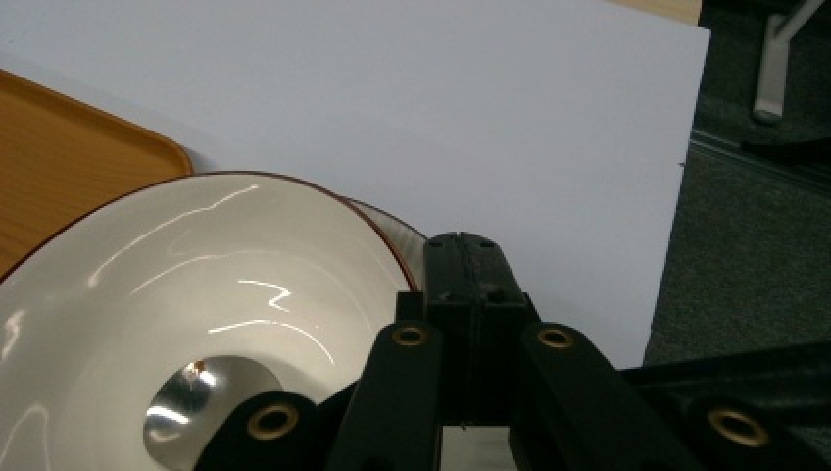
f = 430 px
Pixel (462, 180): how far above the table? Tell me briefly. Measured up from the table, pixel (462, 180) is at 0.0 cm.
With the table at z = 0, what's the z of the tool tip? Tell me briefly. To bring its tips level with the table, the hand must descend 7.8 cm.
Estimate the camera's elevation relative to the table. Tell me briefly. The lens's height over the table is 17.9 cm.
